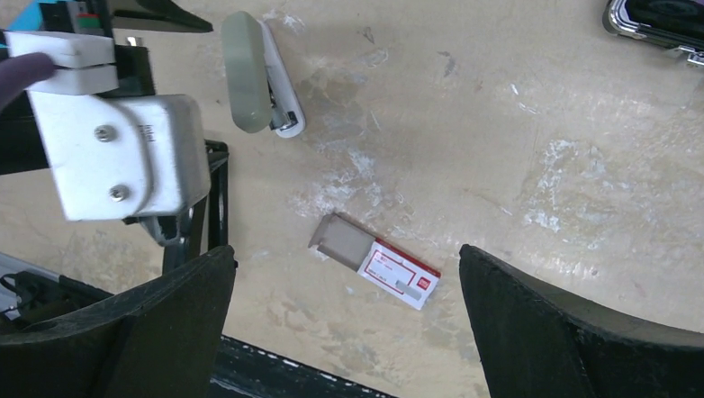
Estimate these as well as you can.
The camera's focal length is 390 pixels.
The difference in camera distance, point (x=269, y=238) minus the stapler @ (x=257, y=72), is 0.098 m.
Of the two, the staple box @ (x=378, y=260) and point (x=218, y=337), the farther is the staple box @ (x=378, y=260).
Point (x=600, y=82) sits 0.291 m from the camera.
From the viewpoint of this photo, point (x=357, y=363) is 0.414 m away.
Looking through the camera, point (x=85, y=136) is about 0.124 m away.
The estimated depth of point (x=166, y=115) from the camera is 0.126 m.
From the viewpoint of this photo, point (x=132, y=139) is 0.124 m away.
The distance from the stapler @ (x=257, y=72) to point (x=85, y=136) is 0.200 m.
